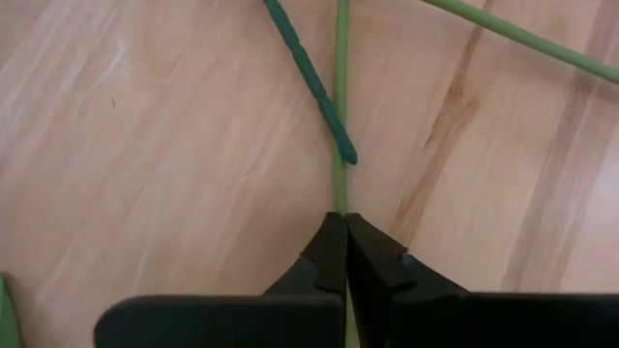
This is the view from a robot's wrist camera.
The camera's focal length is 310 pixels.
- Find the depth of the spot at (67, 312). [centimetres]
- 9.1cm.
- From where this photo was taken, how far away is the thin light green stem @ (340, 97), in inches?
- 4.1in.
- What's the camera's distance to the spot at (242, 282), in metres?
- 0.098m.
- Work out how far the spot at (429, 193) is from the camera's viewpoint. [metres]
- 0.108m.
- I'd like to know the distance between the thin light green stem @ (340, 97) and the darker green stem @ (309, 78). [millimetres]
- 12mm.
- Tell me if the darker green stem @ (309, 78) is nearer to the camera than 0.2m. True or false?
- True.
